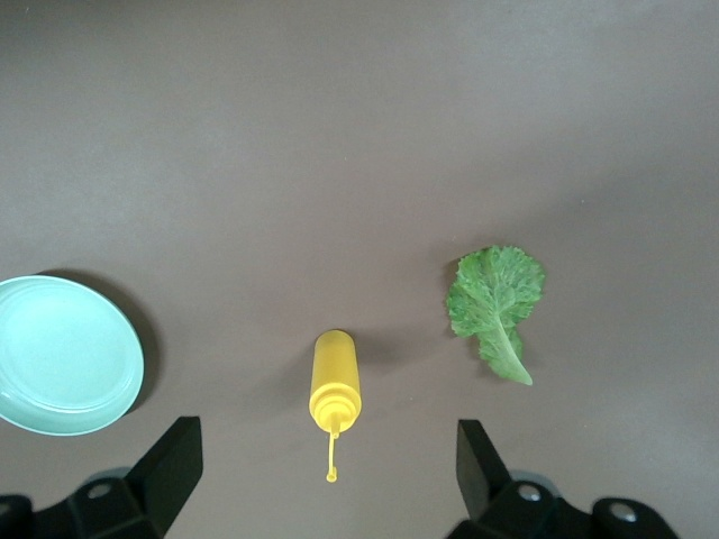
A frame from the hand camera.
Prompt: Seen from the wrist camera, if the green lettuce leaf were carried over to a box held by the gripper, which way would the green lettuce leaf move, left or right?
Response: left

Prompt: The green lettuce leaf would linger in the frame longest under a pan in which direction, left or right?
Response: right

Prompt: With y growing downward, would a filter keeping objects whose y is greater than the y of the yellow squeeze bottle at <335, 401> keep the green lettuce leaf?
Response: no

